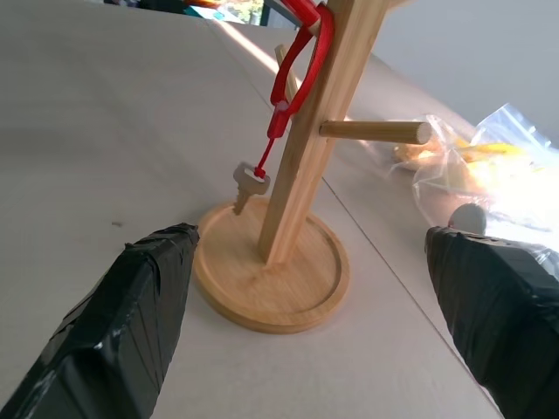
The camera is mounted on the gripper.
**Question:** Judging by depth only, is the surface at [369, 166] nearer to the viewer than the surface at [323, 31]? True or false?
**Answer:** False.

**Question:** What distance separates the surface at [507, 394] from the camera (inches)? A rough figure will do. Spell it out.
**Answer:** Three inches.

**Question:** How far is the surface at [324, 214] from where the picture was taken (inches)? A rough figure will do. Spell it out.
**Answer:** Thirteen inches.

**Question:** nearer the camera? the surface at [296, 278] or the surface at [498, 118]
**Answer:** The surface at [296, 278].

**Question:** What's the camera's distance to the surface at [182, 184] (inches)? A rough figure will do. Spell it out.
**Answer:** Twelve inches.

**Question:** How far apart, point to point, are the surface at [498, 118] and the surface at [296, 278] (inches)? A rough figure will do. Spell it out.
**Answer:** Fifteen inches.

